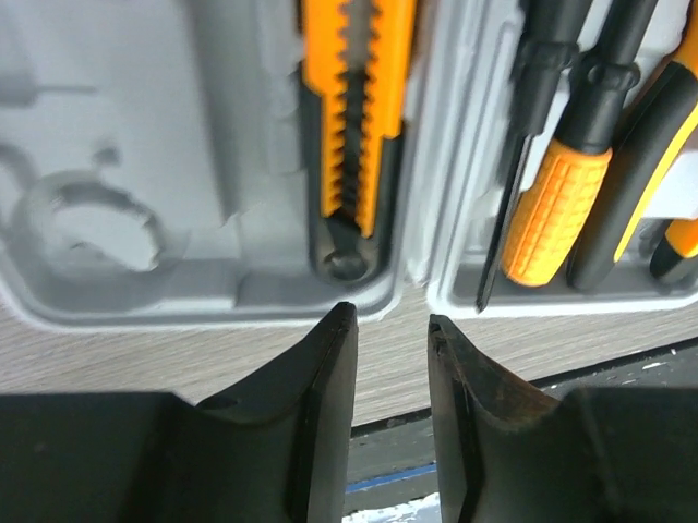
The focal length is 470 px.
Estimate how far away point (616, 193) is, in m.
0.145
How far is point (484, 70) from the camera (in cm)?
11.3
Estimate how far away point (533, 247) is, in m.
0.156
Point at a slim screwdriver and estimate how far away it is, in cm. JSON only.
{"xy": [551, 29], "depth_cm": 10.8}
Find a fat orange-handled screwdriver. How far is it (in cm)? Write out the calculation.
Location: (554, 204)
Opposite edges: (556, 129), (611, 151)
Size in pixels = sqrt((611 - 556)^2 + (151 - 129)^2) = 59 px
True size ≈ 1.7 cm
Depth = focal length * true size / size in pixels = 470 * 1.7 / 59 = 13.5 cm
